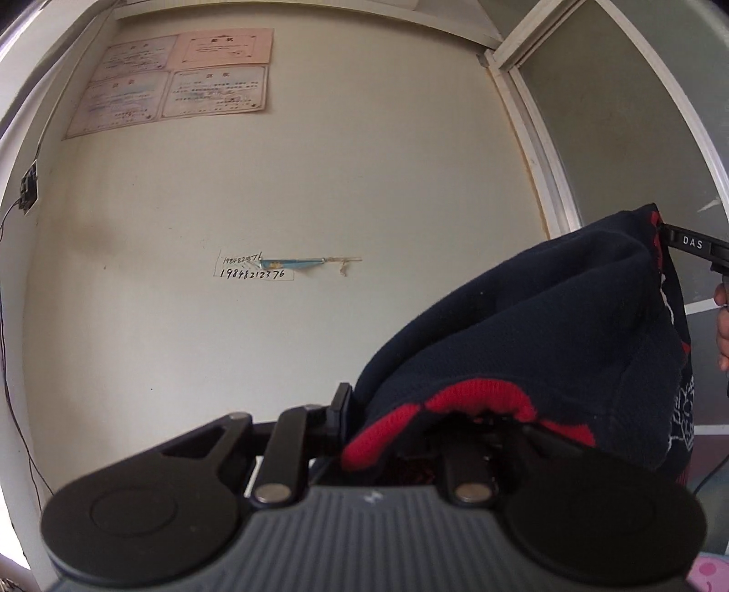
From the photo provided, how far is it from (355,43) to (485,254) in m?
0.755

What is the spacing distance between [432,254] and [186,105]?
0.683 m

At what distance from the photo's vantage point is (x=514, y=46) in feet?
2.786

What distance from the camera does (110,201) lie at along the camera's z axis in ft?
1.680

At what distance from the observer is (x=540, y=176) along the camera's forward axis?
2.812 ft

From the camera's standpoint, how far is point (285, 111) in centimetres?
67.3

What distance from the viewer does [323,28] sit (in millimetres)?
775

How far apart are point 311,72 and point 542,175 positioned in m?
0.711

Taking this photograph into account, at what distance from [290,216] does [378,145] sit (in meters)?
0.285

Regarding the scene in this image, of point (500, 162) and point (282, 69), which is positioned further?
point (500, 162)

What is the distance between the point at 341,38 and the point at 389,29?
8.52 inches

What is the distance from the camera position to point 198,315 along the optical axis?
0.547m

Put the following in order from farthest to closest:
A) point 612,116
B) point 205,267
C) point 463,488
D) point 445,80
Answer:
1. point 445,80
2. point 612,116
3. point 205,267
4. point 463,488

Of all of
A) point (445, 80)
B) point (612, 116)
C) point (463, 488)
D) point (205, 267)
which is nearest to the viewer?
point (463, 488)

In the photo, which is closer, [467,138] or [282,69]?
[282,69]

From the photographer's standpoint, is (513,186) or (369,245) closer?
(369,245)

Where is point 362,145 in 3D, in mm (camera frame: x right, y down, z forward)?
(-22, -383, 714)

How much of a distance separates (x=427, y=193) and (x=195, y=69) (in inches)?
27.48

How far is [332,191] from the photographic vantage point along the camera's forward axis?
26.27 inches

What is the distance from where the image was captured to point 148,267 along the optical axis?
0.527 m

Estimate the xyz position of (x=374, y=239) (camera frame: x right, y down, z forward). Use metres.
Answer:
(0.003, -0.147, 0.674)

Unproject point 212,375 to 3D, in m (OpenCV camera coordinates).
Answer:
(-0.279, 0.108, 0.539)

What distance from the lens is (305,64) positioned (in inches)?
28.40
